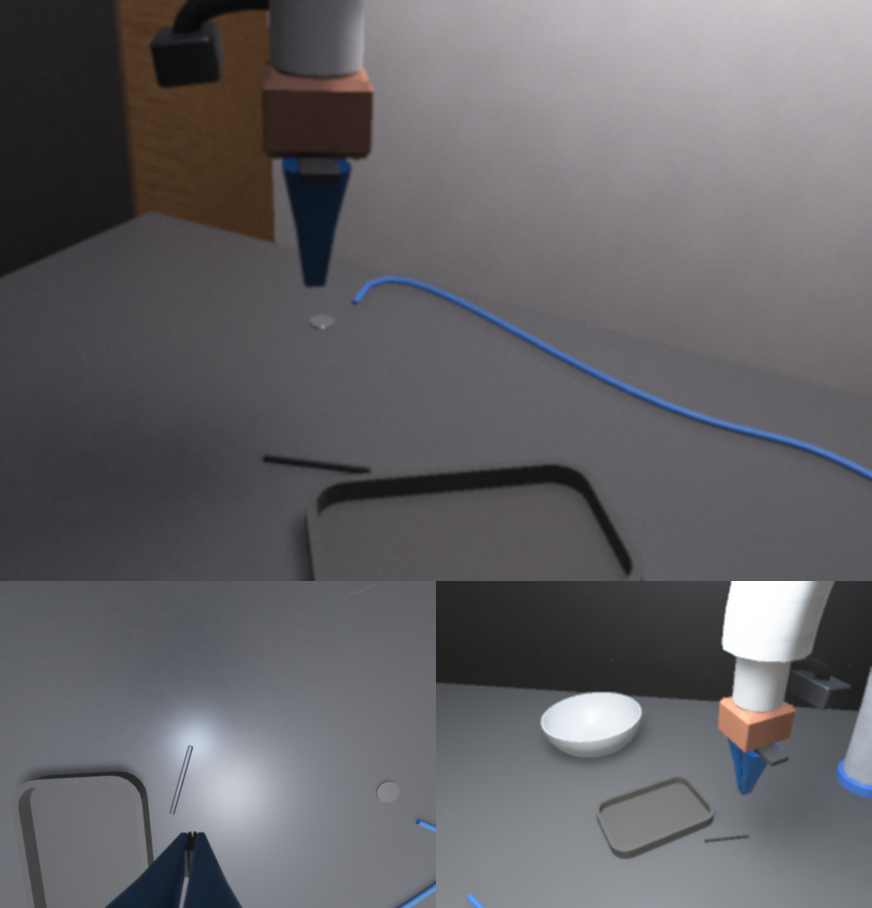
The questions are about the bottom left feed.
remaining gripper advance to the driver bit near (x=181, y=779) (cm) = 11
end effector approach distance the coin near (x=387, y=791) (cm) = 11
gripper tip distance to the tray near (x=81, y=837) (cm) = 17
left/right shift for the driver bit near (x=181, y=779) (cm; positive means left) = +2
side shift to align with the coin near (x=387, y=791) (cm; use signs: + is left) = -16
